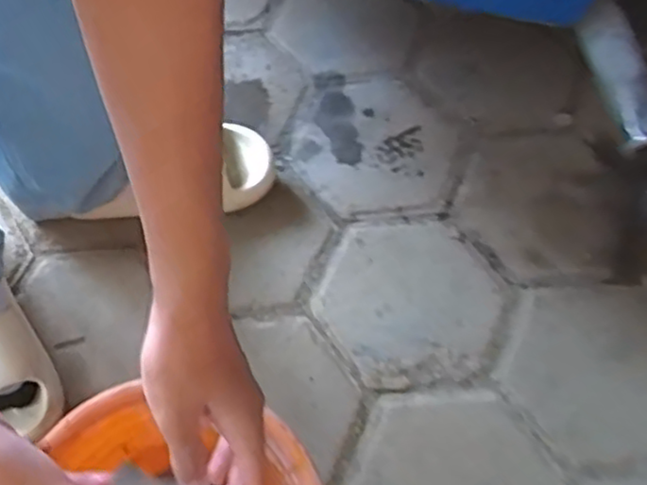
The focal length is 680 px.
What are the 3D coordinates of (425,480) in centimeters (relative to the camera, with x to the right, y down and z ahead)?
(9.5, 22.5, 64.9)

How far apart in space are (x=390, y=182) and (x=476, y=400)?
0.27 meters

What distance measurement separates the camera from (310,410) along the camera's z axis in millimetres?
683

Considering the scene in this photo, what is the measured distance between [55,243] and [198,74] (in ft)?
1.74

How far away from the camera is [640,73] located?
0.56 meters

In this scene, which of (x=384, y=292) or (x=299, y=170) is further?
(x=299, y=170)

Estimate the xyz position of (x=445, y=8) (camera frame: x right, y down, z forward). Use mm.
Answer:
(154, -301, 924)

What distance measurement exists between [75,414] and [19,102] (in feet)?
0.89

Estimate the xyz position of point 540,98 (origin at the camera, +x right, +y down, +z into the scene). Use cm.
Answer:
(25.5, -17.0, 86.1)

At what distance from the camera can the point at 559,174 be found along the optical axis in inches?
32.94

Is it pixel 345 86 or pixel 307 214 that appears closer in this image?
pixel 307 214

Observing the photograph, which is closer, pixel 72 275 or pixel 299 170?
pixel 72 275

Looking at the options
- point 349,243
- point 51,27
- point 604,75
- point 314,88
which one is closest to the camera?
point 51,27

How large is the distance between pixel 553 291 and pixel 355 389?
0.24m

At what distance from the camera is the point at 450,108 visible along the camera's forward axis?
0.88 m

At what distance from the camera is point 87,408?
51.8cm

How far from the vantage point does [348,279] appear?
74.8 centimetres

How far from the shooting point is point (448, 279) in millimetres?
758

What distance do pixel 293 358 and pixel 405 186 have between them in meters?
0.25

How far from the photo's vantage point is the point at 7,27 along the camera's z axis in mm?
506

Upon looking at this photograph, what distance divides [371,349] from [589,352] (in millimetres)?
217

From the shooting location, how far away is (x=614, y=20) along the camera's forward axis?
0.60 m

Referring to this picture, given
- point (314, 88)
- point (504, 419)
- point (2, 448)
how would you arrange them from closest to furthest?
point (2, 448)
point (504, 419)
point (314, 88)
